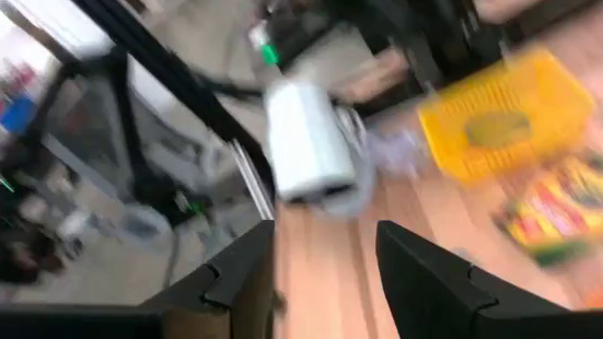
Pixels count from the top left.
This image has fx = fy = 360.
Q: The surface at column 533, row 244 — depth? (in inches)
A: Approximately 13.4 inches.
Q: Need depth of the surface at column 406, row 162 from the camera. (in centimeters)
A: Approximately 48.7 centimeters.
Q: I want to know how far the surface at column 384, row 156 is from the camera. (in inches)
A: Approximately 19.7 inches.
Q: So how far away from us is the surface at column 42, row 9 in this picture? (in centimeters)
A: Approximately 322.2 centimeters.
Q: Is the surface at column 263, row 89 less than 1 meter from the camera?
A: Yep.
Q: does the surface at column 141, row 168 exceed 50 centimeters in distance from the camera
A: Yep.
